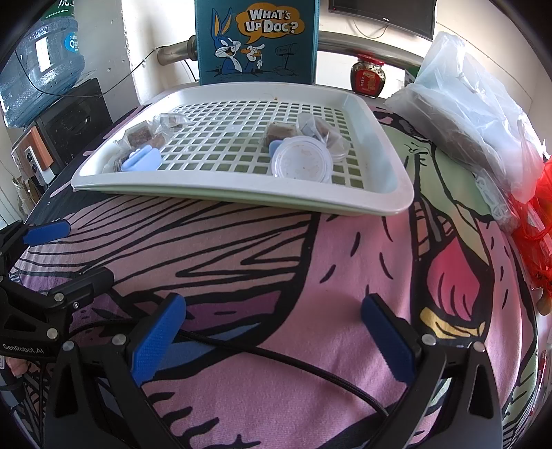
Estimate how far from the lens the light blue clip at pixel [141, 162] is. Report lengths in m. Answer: 0.161
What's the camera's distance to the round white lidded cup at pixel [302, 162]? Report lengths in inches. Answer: 5.5
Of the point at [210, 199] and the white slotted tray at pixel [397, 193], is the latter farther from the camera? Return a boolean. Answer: False
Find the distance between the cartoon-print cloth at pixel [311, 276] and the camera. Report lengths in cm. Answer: 12.4
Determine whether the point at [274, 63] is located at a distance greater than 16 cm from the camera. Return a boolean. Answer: True
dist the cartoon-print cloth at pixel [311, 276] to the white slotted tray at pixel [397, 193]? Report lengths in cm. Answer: 7.7
